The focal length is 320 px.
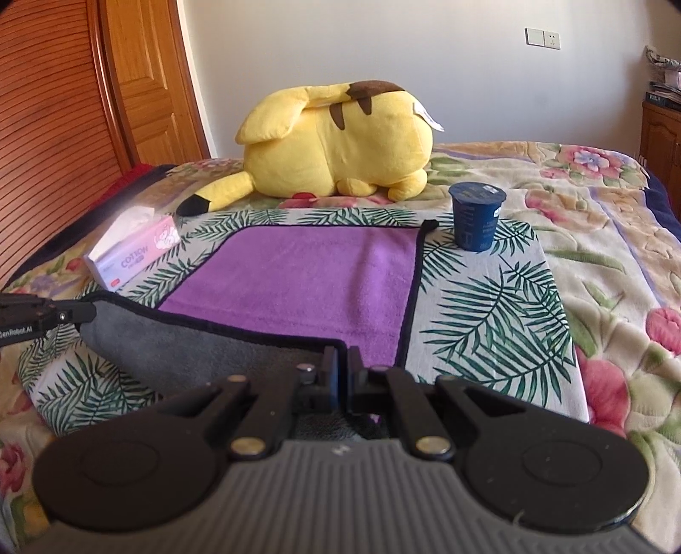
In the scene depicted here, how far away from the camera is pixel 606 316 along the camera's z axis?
9.33 inches

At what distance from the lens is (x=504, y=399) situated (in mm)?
69

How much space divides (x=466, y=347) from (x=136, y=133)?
1.662 metres

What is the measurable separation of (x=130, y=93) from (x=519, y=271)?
1718mm

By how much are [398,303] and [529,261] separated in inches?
6.53

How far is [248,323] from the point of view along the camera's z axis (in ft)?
0.926

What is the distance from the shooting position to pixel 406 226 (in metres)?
0.388

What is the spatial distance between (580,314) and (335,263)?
273mm

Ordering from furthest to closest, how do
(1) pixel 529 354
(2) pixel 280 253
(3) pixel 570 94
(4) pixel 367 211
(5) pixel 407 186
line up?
(3) pixel 570 94 > (5) pixel 407 186 > (4) pixel 367 211 > (2) pixel 280 253 > (1) pixel 529 354

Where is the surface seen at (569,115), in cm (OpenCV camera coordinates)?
(102.8, -74.3, 100.5)

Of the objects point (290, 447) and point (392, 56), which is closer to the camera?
point (290, 447)

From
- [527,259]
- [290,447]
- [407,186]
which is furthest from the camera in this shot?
[407,186]

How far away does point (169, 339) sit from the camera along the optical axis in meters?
0.188

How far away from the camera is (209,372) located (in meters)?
0.163

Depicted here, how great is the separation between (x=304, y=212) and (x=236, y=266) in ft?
0.505

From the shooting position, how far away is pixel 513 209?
447 mm

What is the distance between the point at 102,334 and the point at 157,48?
5.894 ft

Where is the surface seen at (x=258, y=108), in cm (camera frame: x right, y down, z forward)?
(-15.7, -31.8, 51.2)

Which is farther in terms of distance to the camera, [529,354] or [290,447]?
[529,354]

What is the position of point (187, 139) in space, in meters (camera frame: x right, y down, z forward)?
(-0.893, -0.807, 1.531)

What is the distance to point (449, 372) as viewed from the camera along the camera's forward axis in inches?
8.51

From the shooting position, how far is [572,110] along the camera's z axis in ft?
3.225

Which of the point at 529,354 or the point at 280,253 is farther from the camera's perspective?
the point at 280,253
